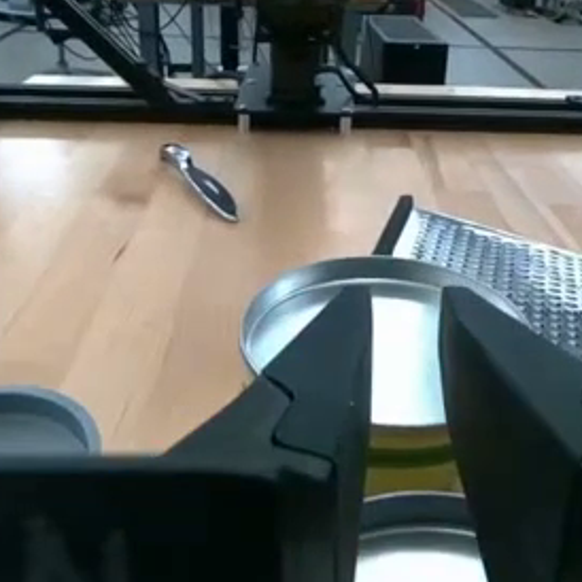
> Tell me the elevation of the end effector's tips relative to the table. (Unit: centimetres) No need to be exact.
18 cm.
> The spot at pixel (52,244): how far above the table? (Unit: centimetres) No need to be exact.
0 cm.
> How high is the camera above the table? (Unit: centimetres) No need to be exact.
24 cm.
